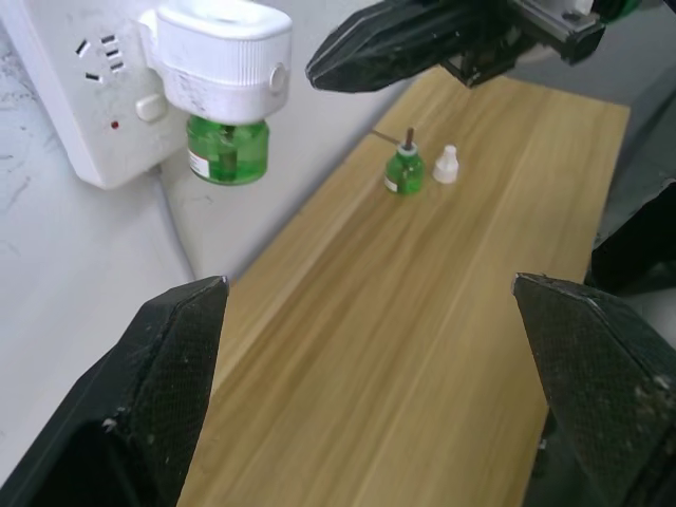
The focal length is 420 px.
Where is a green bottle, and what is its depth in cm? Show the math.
Pixel: (228, 153)
Edges: (188, 148), (266, 155)
Size in the image = √((266 - 188)² + (155 - 148)²) = 78 px
Physical size ≈ 3.7 cm
Depth = focal length × physical size / size in the image = 420 × 3.7 / 78 = 19.9 cm
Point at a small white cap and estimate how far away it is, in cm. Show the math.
Pixel: (447, 166)
Edges: (442, 181), (454, 145)
Size in the image = √((454 - 442)² + (181 - 145)²) = 38 px
Physical size ≈ 4.3 cm
Depth = focal length × physical size / size in the image = 420 × 4.3 / 38 = 47.5 cm
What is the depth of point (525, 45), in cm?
16.7
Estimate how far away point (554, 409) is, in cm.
8.5
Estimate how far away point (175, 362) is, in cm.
7.1
